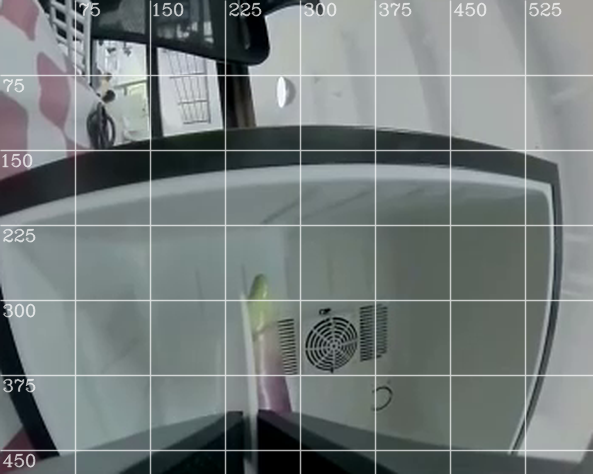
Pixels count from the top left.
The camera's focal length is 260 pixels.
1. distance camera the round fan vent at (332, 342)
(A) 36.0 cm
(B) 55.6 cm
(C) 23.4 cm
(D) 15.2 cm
A
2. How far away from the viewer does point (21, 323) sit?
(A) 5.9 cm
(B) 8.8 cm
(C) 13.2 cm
B
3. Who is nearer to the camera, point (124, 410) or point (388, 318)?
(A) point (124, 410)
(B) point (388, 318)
A
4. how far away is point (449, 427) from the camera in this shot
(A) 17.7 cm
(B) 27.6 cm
B
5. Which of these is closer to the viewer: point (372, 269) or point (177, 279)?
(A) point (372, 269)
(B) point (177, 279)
B
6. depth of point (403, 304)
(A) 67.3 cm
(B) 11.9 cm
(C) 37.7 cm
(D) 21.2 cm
C
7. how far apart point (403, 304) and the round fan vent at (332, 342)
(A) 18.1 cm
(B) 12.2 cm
B
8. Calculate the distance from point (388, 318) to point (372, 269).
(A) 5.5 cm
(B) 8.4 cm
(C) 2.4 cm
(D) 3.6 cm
B
